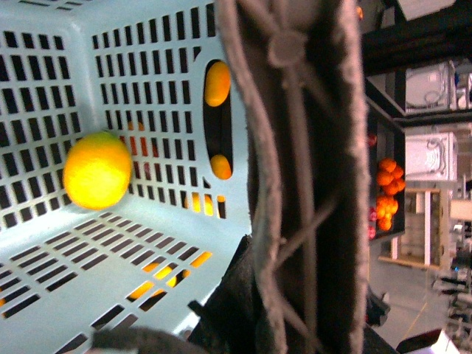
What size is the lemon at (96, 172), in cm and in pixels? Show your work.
Actual size ≈ 7.9 cm
Edge pixels: (88, 208), (107, 132)
Size in the image = √((107 - 88)² + (208 - 132)²) = 78 px
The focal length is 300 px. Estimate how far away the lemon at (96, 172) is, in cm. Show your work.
Depth = focal length · actual size / size in the image = 300 · 7.9 / 78 = 30.4 cm
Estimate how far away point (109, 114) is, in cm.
31.9
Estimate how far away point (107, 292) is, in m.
0.229
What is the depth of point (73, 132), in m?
0.306
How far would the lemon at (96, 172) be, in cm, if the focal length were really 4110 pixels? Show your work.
Depth = focal length · actual size / size in the image = 4110 · 7.9 / 78 = 416.3 cm
